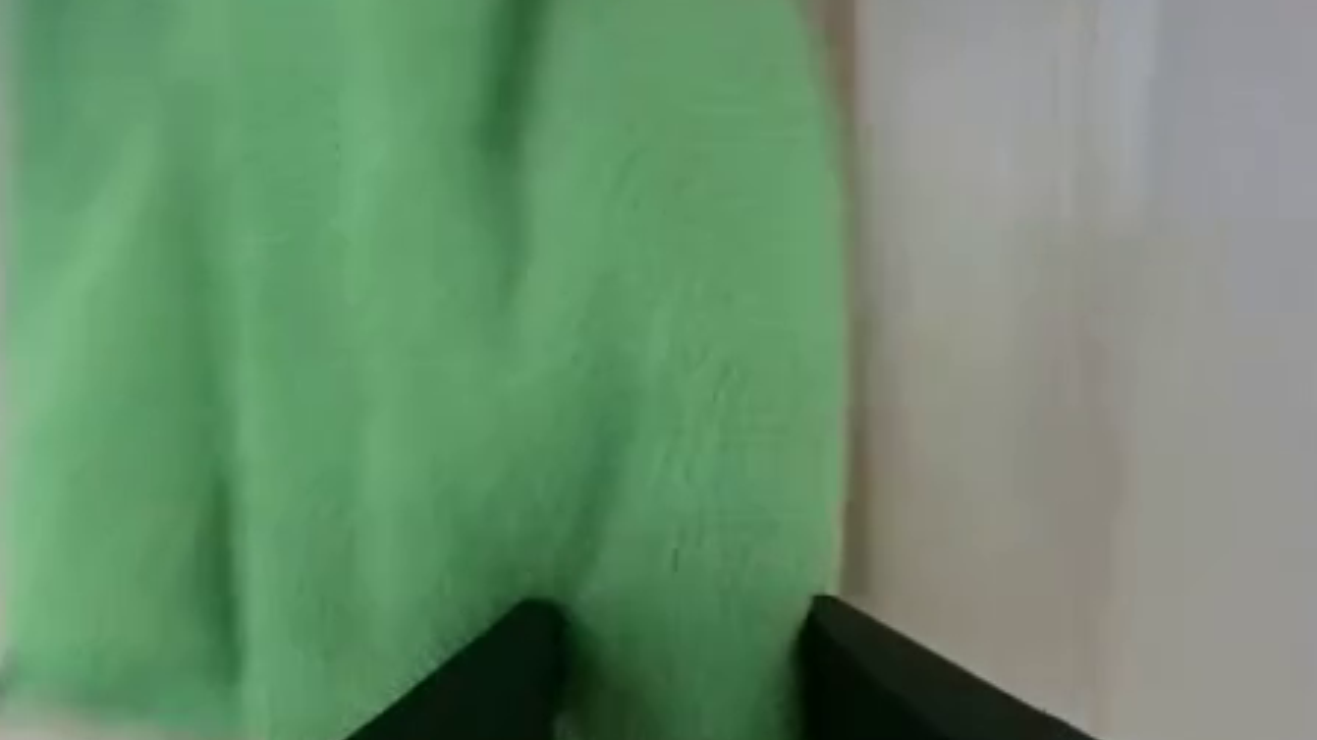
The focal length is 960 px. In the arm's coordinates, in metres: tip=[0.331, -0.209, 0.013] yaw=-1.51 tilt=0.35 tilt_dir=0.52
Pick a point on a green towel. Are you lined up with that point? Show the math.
Green towel: pixel (687, 676)
Spot straight below the gripper: (667, 642)
Gap right in the image ≈ 0.003 m
Gap up in the image ≈ -0.002 m
Image right, in the arm's axes = (cos(yaw), sin(yaw)) = (cos(-1.51), sin(-1.51)) = (0.061, -0.998)
Image up, in the arm's axes = (-sin(yaw), cos(yaw)) = (0.998, 0.061)
Move = gap right * image right + gap up * image up = 0.003 * (0.061, -0.998) + (-0.002) * (0.998, 0.061) = (-0.002, -0.003) m
New position = tip + move = (0.331, -0.209) + (-0.002, -0.003) = (0.329, -0.212) m
Length of the move = sqrt((-0.002)^2 + (-0.003)^2) = 0.004 m
Lined up (within 0.02 m)? 0.004 < 0.02, so yes
